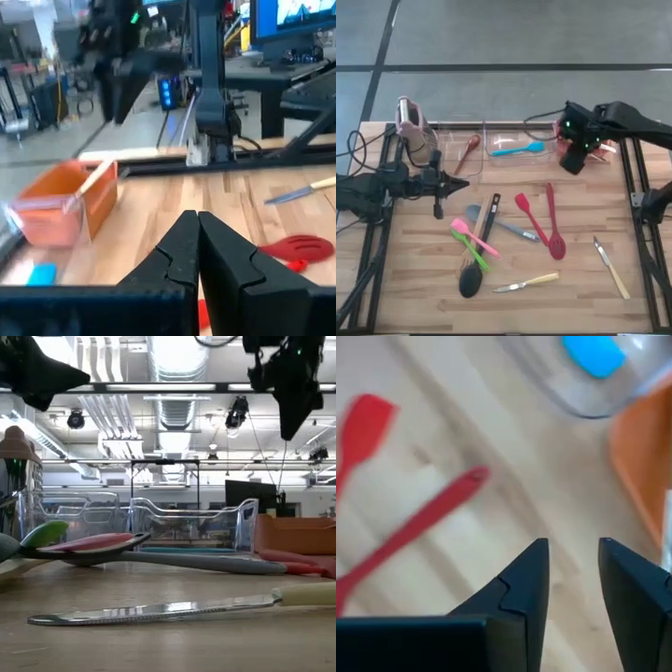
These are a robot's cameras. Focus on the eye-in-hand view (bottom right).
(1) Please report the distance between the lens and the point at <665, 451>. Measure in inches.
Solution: about 11.6 inches
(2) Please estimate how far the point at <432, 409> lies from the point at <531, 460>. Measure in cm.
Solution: about 10.7 centimetres
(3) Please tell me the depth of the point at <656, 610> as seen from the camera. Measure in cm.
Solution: about 6.0 centimetres
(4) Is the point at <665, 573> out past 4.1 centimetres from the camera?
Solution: yes
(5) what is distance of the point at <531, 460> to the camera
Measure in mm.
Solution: about 305 millimetres
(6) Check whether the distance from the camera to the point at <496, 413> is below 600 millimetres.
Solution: yes
